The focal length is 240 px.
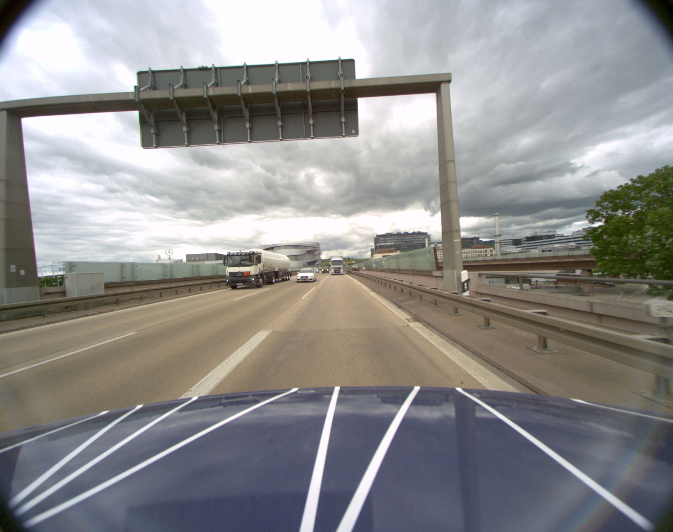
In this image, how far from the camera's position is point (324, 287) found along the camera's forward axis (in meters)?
18.0

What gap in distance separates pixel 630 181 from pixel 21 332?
42.3 metres

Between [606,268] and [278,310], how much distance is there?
3245 centimetres

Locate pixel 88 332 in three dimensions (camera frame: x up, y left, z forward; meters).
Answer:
(-1.85, 7.16, 6.79)

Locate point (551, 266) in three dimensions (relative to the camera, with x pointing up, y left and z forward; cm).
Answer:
(58, -6269, 6934)

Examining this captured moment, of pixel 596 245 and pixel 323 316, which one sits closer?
pixel 323 316

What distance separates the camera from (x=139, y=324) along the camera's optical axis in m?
7.68

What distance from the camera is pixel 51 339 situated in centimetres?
621

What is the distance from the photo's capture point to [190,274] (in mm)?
18048

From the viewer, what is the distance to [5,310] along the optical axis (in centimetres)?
697

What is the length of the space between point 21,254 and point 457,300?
14.4m

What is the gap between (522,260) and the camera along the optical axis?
71.7m

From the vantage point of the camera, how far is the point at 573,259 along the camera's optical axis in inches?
2542

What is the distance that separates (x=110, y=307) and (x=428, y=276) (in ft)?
48.1

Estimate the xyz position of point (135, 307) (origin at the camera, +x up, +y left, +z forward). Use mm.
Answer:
(-1786, 9264, 10795)

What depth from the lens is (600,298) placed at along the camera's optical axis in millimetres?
53688

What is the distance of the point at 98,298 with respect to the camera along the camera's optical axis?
964cm

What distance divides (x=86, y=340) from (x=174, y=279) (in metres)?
11.2

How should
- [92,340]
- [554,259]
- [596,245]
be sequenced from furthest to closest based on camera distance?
[554,259] → [596,245] → [92,340]

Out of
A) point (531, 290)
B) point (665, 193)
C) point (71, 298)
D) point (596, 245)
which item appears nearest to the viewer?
point (71, 298)

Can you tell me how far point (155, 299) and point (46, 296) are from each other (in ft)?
15.3

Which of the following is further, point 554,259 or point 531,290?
point 531,290

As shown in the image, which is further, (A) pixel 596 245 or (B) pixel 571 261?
(B) pixel 571 261
